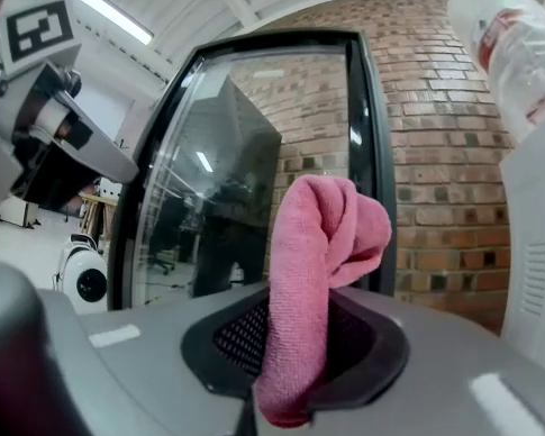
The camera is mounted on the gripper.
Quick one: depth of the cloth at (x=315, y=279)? about 0.086m
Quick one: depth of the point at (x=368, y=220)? about 0.101m
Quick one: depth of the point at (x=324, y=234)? about 0.096m
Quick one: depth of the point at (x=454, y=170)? about 0.299m
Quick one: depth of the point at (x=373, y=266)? about 0.104m
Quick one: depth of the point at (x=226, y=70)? about 0.267m
